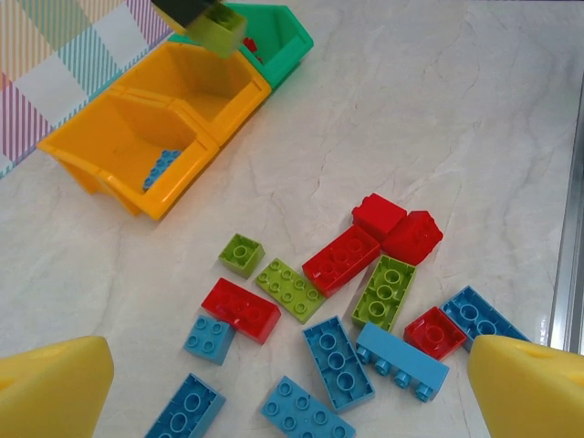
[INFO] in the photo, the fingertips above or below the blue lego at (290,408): Above.
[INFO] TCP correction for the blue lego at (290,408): Right by 0.2 cm / down by 16.5 cm.
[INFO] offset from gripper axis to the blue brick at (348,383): Right by 4.5 cm / down by 15.4 cm.
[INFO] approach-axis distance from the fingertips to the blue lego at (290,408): 10.5 cm.
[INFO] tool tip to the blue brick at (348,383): 19.8 cm.
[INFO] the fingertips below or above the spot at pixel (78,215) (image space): Below.
